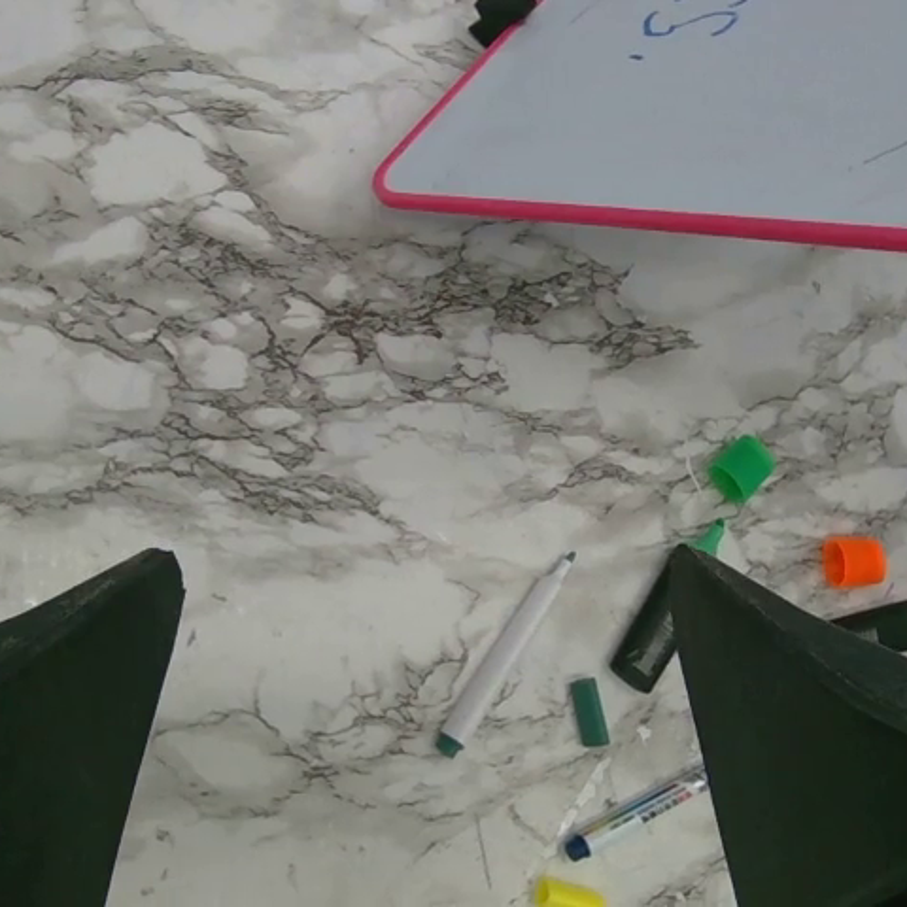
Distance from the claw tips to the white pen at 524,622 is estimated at 23.7 cm.
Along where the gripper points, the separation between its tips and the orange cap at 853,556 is 16.5 cm.
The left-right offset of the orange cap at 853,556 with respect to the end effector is 22.2 cm right.
